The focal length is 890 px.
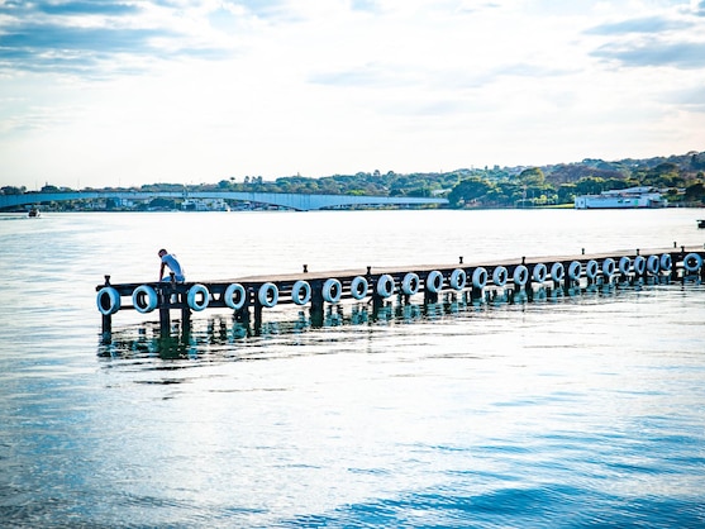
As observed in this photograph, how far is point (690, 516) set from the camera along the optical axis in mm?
15727

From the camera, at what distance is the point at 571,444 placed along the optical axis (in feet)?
65.3

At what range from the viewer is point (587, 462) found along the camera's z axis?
732 inches

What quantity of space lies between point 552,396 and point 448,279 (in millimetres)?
25860

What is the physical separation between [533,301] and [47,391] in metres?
30.3

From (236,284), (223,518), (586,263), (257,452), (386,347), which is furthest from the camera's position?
(586,263)

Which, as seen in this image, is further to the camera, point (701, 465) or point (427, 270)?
point (427, 270)

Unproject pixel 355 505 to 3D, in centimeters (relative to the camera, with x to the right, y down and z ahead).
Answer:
(5, 447, 1644)

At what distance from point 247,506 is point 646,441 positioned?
944cm

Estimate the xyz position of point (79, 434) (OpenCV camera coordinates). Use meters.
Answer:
(-6.48, 4.04, 20.98)

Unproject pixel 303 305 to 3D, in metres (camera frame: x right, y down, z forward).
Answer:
(-2.54, 2.12, 45.67)

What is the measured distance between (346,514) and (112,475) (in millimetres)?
5225

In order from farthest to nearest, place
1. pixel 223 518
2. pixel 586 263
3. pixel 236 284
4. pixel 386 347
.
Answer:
pixel 586 263 → pixel 236 284 → pixel 386 347 → pixel 223 518

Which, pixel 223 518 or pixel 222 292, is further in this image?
pixel 222 292

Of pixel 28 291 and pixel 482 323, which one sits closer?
pixel 482 323

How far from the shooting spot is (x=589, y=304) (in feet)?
158

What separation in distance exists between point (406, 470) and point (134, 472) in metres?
5.61

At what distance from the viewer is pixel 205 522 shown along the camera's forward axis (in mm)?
15589

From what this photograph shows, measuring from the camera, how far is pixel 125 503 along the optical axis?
54.2 feet

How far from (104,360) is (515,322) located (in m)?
18.9

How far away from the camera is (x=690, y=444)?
20.0 metres

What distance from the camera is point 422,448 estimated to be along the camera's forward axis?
781 inches

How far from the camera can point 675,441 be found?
20.2 meters
